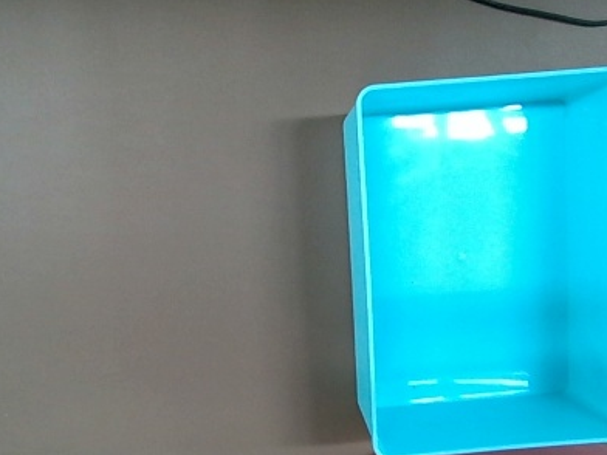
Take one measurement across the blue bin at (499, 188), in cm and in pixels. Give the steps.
True size ≈ 31.9 cm
Edges: (494, 76), (514, 447)
Size in pixels = √((514 - 494)² + (447 - 76)²) = 372 px
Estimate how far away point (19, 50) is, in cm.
56.8
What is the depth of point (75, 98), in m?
0.574
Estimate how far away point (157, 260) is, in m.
0.595
